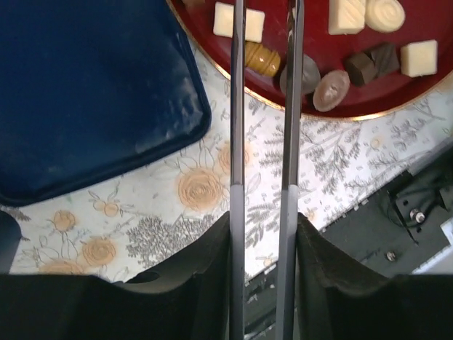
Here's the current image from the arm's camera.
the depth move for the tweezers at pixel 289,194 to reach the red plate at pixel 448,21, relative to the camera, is farther
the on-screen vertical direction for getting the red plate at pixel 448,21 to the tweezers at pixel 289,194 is down
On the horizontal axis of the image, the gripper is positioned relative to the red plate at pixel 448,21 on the left.
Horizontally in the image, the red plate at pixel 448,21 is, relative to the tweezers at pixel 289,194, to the right.
